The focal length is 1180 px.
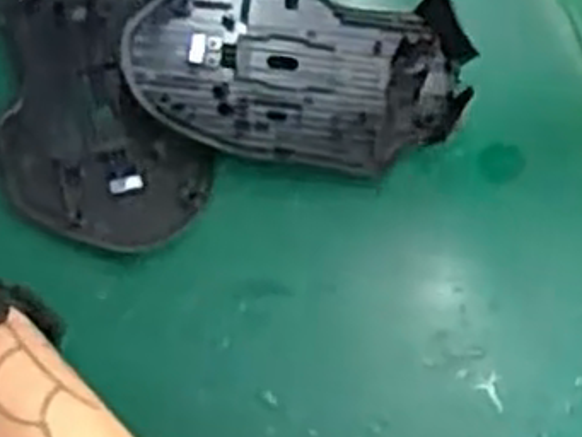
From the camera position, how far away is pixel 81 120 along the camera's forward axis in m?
0.410

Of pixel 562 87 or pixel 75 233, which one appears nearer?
pixel 75 233

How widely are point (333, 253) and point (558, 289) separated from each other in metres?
0.076

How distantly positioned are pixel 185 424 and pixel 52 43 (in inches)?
5.81

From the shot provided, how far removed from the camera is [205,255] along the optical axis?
1.278 feet

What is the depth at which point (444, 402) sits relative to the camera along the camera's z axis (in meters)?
0.379

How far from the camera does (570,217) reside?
40.8 centimetres

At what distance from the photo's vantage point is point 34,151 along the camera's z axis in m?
0.407

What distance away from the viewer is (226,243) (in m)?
0.391

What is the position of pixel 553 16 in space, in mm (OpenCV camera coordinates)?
(99, -76, 454)

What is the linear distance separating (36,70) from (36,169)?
0.040m

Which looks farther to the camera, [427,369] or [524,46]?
[524,46]

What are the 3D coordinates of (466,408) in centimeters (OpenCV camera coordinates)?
(5.7, 6.1, 37.9)

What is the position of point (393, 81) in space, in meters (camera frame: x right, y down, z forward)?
(0.036, -0.048, 0.418)

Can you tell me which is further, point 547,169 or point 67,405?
point 547,169

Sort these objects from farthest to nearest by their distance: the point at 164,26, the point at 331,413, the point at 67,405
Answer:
1. the point at 164,26
2. the point at 331,413
3. the point at 67,405

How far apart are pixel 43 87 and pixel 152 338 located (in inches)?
4.01

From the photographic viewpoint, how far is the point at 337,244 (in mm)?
394

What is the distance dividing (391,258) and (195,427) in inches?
3.38

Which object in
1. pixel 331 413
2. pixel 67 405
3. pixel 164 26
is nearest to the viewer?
pixel 67 405

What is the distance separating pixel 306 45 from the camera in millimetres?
421

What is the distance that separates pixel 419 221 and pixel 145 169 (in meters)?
0.094

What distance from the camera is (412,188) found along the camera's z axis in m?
0.402
